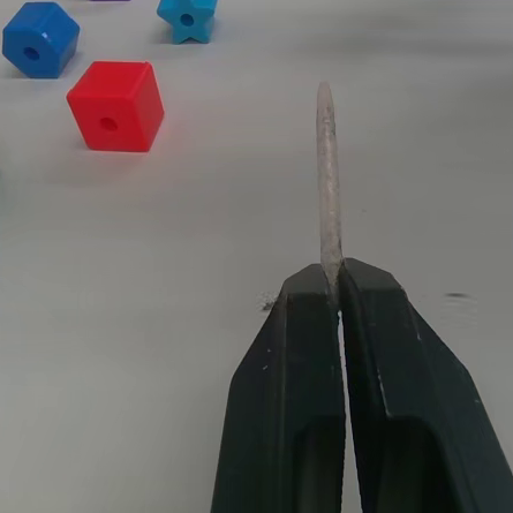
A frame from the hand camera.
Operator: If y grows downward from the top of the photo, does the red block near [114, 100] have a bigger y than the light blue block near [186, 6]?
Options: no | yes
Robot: yes
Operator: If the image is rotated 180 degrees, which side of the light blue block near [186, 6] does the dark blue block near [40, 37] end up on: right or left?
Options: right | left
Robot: right
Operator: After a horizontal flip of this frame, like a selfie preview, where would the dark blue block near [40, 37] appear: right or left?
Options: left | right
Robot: right
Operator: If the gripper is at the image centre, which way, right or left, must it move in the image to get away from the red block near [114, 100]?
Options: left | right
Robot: right
